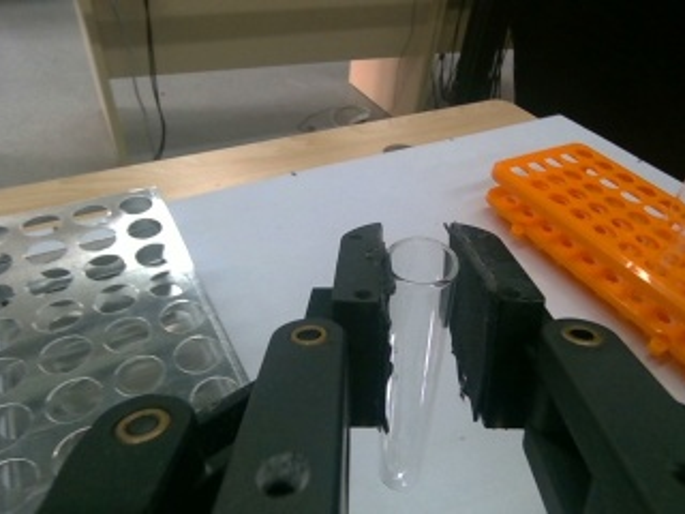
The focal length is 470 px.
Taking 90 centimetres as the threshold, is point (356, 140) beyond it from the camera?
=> no
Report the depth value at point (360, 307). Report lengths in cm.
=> roughly 8.0 centimetres
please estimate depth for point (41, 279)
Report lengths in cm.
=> roughly 22.7 centimetres
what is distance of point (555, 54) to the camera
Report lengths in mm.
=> roughly 1254 millimetres
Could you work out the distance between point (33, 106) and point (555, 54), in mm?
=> roughly 1930 millimetres
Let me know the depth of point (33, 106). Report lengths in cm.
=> roughly 190.2 centimetres
